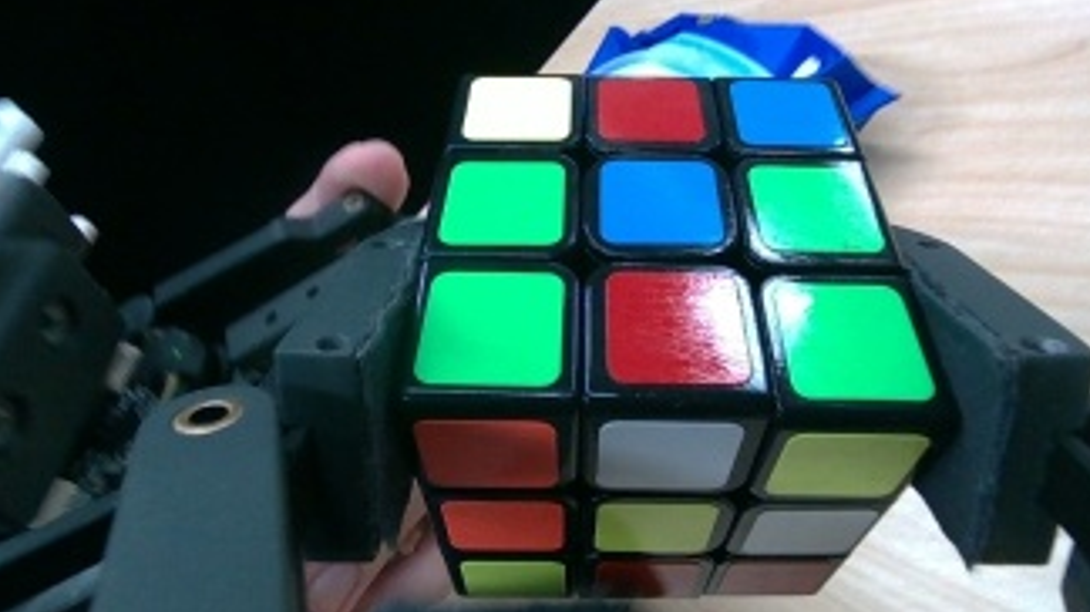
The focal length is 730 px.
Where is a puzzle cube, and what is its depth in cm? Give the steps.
Location: (674, 401)
Edges: (415, 337), (926, 337)
Apparent span = 926 − 415 = 511 px
Real span ≈ 5.5 cm
Depth = focal length × real span ÷ apparent span = 730 × 5.5 ÷ 511 = 7.9 cm
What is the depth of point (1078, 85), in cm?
25.3
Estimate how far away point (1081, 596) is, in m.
0.066
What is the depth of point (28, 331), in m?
0.113
